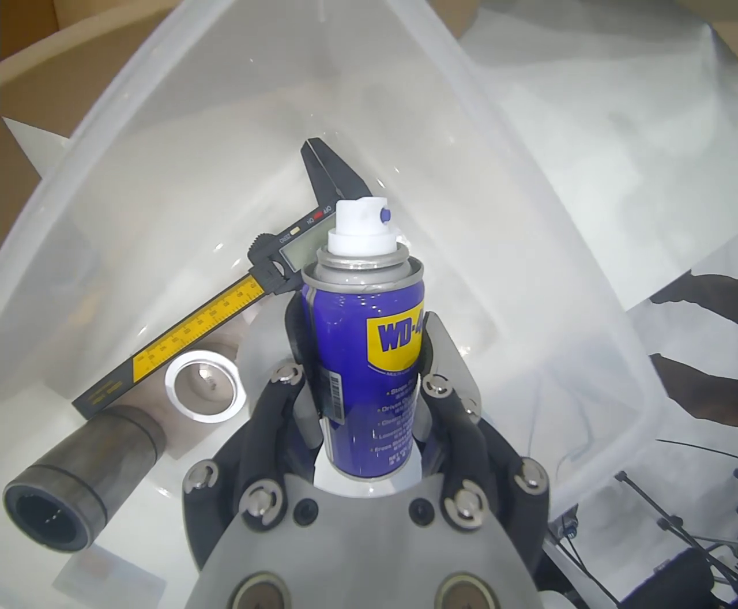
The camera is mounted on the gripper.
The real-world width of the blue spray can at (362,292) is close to 41 millimeters.
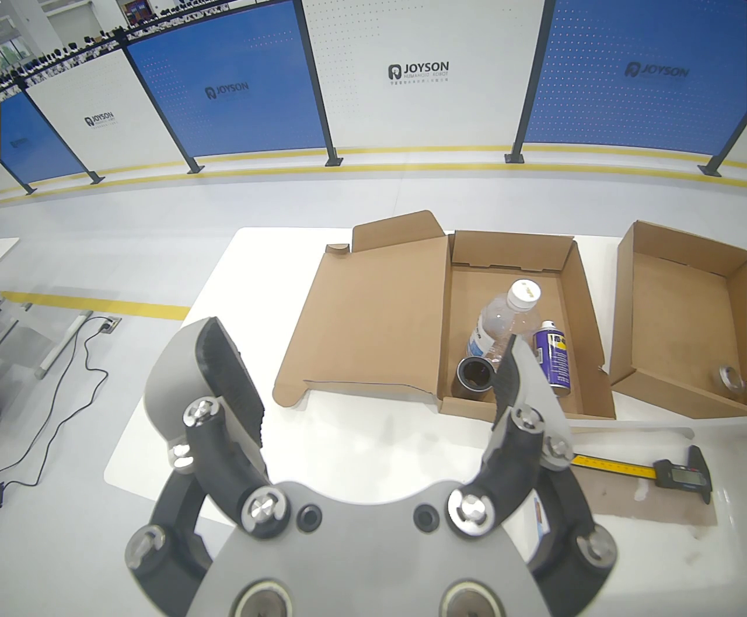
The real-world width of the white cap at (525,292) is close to 29 millimeters.
